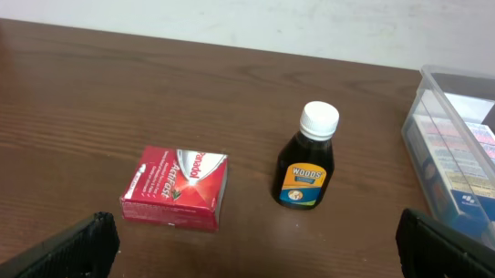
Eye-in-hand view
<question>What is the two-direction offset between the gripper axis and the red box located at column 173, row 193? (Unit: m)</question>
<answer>Left: 0.067 meters, down: 0.100 meters.</answer>
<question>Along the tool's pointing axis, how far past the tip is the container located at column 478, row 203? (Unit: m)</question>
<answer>About 0.142 meters.</answer>
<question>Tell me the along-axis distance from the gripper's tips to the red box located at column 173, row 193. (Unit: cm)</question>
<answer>About 13.5 centimeters.</answer>
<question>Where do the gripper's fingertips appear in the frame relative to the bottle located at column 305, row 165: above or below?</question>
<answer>Below.</answer>
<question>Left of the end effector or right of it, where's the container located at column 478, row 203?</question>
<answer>Right.</answer>
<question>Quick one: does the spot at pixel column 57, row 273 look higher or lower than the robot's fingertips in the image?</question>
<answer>Lower.</answer>
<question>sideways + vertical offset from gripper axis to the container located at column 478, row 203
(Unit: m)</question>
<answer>Right: 0.213 meters, down: 0.117 meters.</answer>
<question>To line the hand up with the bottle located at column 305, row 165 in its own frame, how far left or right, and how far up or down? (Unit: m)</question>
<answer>Right: 0.050 meters, down: 0.078 meters.</answer>
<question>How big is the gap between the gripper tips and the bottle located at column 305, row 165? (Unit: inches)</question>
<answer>About 6.8 inches.</answer>
